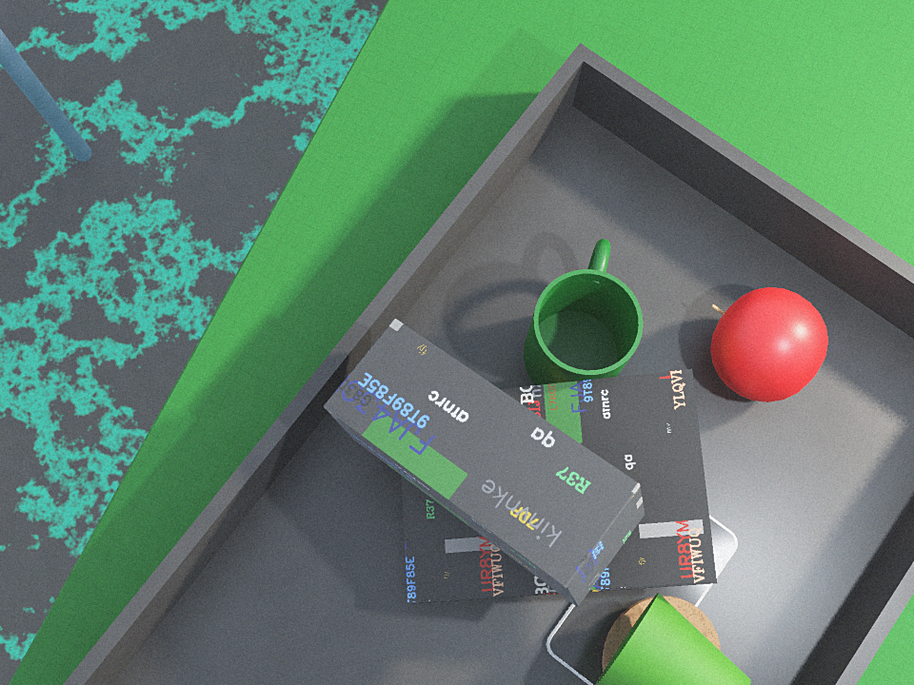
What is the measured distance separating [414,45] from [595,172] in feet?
0.591

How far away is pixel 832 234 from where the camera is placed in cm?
77.1

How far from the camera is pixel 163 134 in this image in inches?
69.83

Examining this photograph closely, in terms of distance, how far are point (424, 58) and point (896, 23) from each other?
1.267ft

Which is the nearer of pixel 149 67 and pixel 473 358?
pixel 473 358

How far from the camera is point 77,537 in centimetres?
161.5

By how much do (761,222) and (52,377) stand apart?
121.1cm

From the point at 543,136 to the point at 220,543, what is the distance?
38.8 cm

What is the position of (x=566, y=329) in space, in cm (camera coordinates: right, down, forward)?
(8.2, -1.0, 81.5)

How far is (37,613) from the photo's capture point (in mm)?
1588

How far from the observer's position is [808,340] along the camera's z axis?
73.9 cm

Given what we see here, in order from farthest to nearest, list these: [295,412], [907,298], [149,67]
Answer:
[149,67] → [907,298] → [295,412]

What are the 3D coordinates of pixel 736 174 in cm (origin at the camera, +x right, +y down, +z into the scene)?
(20.2, -12.1, 78.8)

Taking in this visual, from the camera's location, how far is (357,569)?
77.5cm

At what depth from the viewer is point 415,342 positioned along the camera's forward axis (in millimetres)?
691

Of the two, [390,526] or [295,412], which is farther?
[390,526]

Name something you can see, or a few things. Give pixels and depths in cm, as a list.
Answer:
- mug [583, 325]: 81.6 cm

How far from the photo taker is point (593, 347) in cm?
81.2
